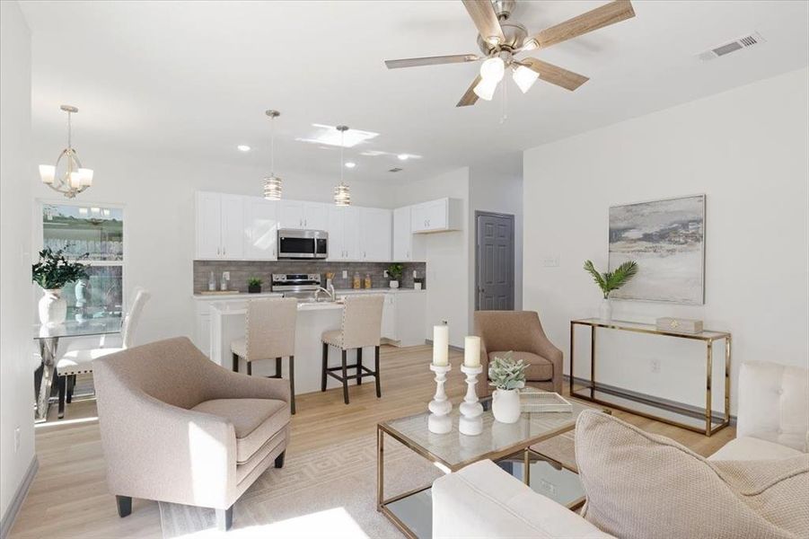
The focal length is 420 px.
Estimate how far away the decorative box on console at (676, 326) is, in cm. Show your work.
Opposite edges: (655, 323), (703, 327)
Real span ~ 39.8 cm
Span in the image = sqrt((703 - 655)**2 + (327 - 323)**2) = 48 px
Depth = focal length * real span / span in the image = 420 * 39.8 / 48 = 348.2 cm
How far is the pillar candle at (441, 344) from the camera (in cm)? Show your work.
Opposite edges: (440, 323), (440, 366)
Real span ~ 21.5 cm
Span in the image = 366 - 323 = 43 px
Depth = focal length * real span / span in the image = 420 * 21.5 / 43 = 210.0 cm
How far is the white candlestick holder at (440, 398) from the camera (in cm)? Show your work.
Opposite edges: (440, 365), (440, 434)
Real span ~ 35.6 cm
Span in the image = 434 - 365 = 69 px
Depth = focal length * real span / span in the image = 420 * 35.6 / 69 = 216.7 cm
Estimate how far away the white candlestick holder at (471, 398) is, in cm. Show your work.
Opposite edges: (472, 366), (470, 436)
Real span ~ 35.7 cm
Span in the image = sqrt((472 - 470)**2 + (436 - 366)**2) = 70 px
Depth = focal length * real span / span in the image = 420 * 35.7 / 70 = 214.2 cm
